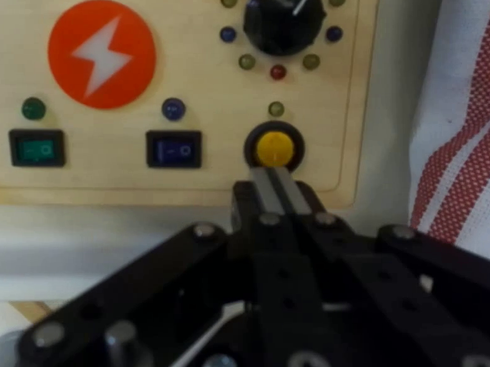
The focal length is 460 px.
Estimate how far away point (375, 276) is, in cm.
9.8
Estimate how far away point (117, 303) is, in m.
0.095
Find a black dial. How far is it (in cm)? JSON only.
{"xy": [284, 15], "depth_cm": 15.0}
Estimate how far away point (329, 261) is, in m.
0.112
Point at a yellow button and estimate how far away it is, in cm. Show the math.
Pixel: (275, 150)
Opposite edges: (255, 149), (294, 149)
Apparent size = 294 - 255 = 39 px
True size ≈ 1.5 cm
Distance from the camera = focal length · true size / apparent size = 460 · 1.5 / 39 = 17.7 cm
